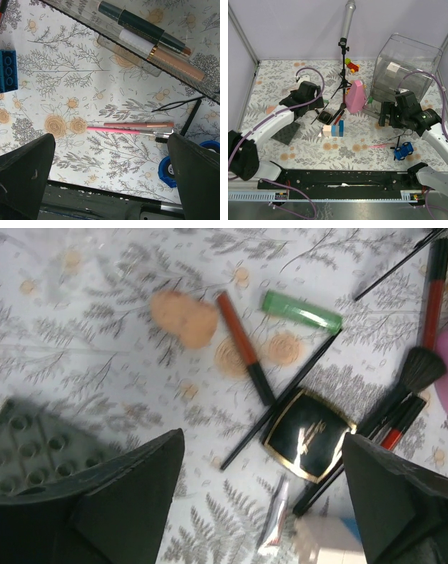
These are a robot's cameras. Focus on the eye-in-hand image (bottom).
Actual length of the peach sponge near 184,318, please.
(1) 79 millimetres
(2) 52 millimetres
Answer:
2
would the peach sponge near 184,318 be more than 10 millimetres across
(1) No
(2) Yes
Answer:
2
